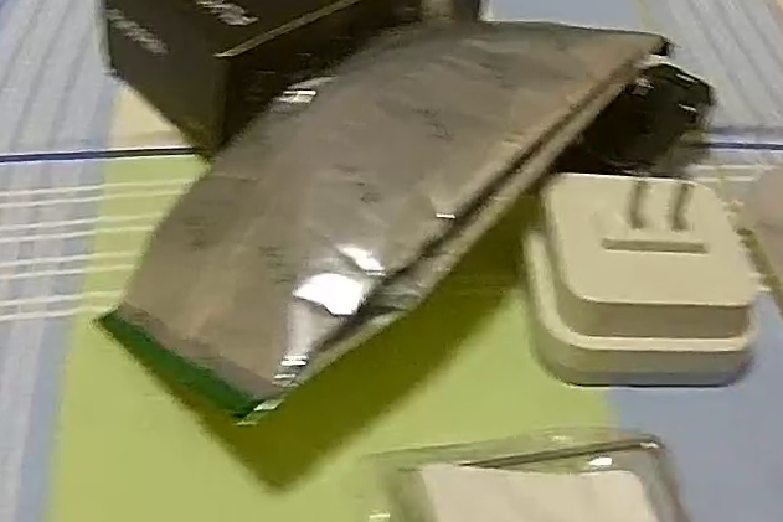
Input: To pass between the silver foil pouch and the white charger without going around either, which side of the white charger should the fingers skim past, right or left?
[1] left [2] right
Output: 1
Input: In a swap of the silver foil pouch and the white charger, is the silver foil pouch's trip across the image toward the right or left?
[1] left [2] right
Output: 2
